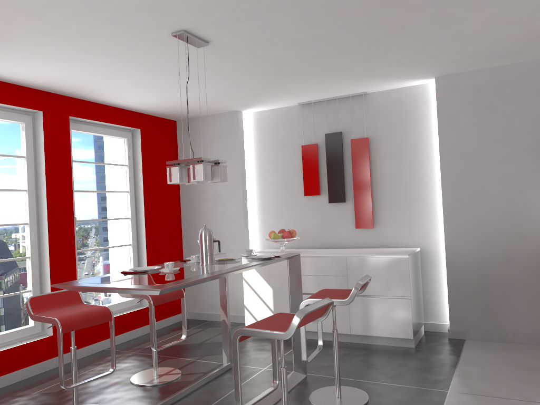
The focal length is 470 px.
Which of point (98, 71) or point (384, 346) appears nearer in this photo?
point (98, 71)

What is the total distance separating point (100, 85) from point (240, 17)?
6.39ft

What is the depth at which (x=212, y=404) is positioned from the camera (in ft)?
10.9

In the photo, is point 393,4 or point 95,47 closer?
point 393,4

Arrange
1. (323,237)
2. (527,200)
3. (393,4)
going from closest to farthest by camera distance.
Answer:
(393,4) < (527,200) < (323,237)

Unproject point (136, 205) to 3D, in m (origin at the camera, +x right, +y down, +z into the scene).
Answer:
(-1.59, 0.03, 5.59)

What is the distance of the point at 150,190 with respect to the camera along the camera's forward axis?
18.5ft

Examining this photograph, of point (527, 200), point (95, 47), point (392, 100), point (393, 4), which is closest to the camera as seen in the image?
point (393, 4)

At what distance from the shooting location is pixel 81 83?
13.9ft

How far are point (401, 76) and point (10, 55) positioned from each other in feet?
11.2

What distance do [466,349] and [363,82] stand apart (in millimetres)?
2729

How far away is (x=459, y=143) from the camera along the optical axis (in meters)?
4.57

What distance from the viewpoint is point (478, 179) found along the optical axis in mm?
4496

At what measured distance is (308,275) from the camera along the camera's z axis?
4809 mm

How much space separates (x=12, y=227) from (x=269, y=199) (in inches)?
110

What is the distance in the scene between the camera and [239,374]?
2495 mm

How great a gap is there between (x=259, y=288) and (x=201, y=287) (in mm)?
1218

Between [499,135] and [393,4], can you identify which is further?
[499,135]

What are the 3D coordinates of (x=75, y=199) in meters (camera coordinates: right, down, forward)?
(-2.01, -0.04, 4.82)

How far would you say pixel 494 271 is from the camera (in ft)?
14.6

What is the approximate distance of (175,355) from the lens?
453 cm

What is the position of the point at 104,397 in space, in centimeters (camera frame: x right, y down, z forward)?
(-126, 149, 357)

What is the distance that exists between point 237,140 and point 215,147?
32cm
